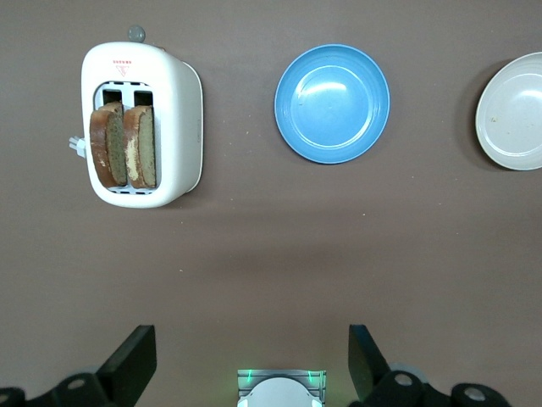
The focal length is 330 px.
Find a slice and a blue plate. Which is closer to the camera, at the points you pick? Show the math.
Slice: at (138, 122), depth ≈ 39.9 cm
Blue plate: at (332, 97), depth ≈ 57.8 cm
Comparison: 39.9 < 57.8
Closer: slice
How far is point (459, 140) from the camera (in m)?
0.603
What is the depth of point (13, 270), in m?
0.665
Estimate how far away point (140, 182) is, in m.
0.419
